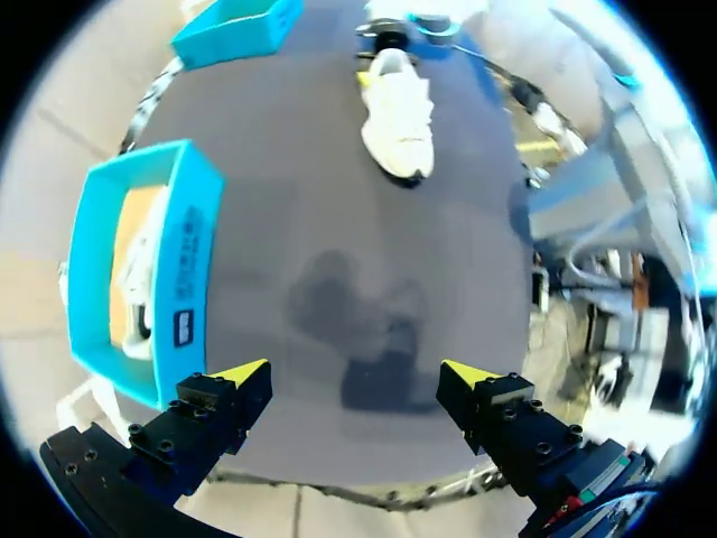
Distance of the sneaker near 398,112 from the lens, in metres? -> It's roughly 0.308 m from the lens.
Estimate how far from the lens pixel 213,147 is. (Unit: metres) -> Roughly 0.357 m from the viewpoint.
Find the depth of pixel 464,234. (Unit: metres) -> That's 0.403 m.
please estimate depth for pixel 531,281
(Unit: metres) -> I'd say 0.418 m.
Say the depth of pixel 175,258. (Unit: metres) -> Somewhere near 0.247 m.
